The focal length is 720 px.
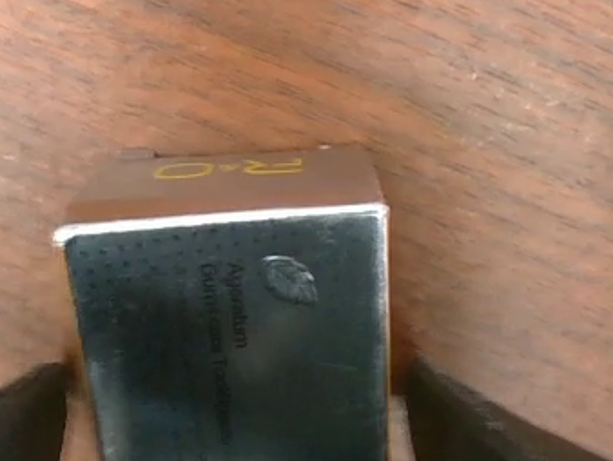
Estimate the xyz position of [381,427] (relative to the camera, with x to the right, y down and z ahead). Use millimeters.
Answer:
(12, 31, 111)

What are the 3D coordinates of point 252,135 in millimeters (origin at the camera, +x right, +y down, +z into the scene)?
(-10, -18, 135)

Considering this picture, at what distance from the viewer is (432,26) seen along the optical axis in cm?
13.1

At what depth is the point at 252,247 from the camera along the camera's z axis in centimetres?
10.0

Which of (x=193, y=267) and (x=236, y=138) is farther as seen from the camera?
(x=236, y=138)

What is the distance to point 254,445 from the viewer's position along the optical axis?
11.0 centimetres

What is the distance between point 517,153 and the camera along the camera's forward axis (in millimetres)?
138

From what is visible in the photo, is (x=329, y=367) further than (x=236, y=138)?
No

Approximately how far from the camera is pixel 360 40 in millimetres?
131

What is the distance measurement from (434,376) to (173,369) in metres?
0.05

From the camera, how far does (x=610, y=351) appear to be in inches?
5.99

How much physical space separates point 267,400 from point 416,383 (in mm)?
44

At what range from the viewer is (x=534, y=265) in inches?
5.72

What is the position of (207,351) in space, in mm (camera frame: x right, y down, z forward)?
(-15, 18, 104)

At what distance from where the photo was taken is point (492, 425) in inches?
4.14

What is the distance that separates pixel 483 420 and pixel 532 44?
6.7 cm

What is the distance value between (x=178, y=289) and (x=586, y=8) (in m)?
0.09

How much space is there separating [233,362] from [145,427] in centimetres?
1.8

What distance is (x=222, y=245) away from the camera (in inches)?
3.92

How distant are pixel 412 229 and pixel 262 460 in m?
0.06

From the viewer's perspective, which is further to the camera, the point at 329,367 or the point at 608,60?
the point at 608,60
